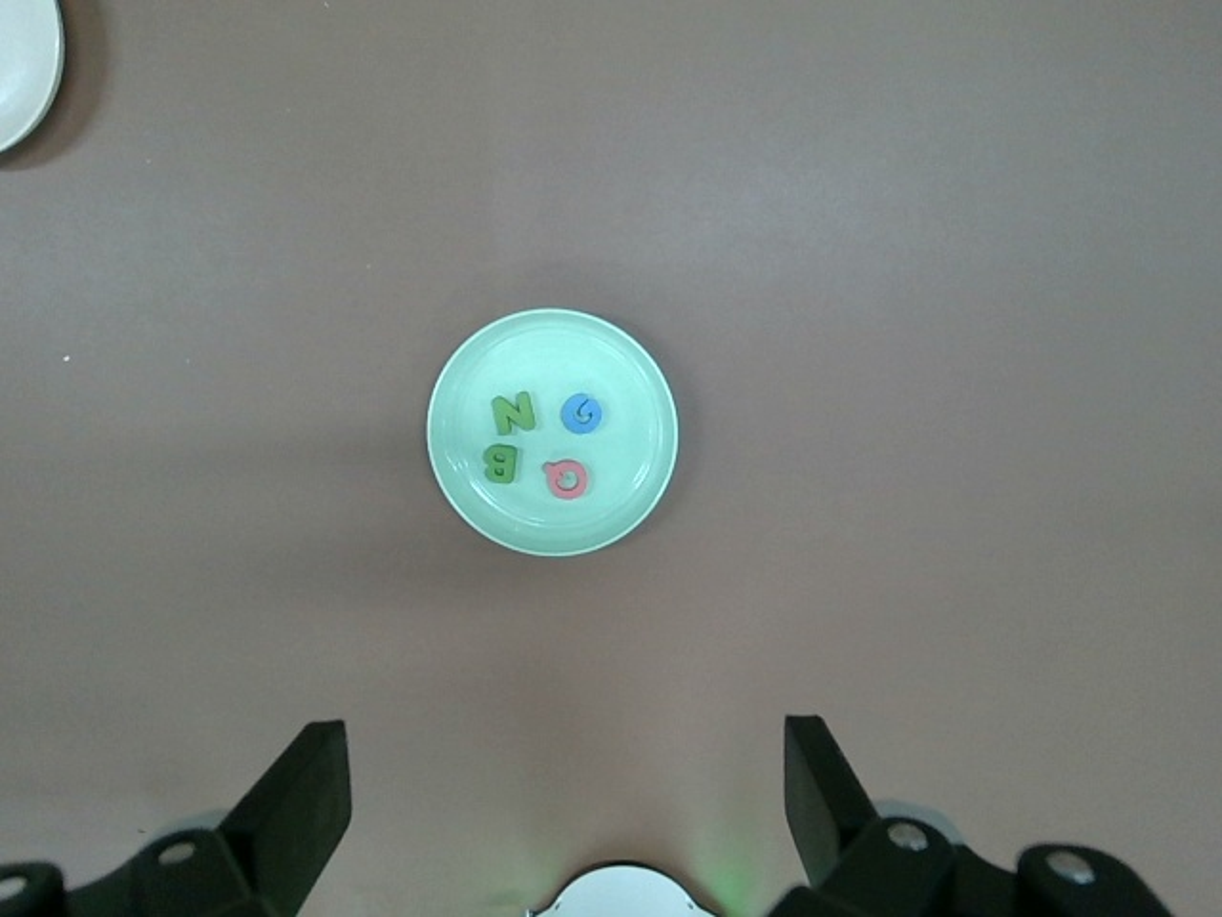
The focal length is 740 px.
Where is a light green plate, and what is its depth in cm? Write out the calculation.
Location: (554, 425)
Opposite edges: (428, 432), (676, 432)
Span in the image = 676 - 428 = 248 px
Actual span ≈ 19.7 cm
Depth = focal length · actual span / span in the image = 740 · 19.7 / 248 = 58.8 cm
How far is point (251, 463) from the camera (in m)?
0.62
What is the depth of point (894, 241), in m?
0.57
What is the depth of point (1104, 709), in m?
0.65
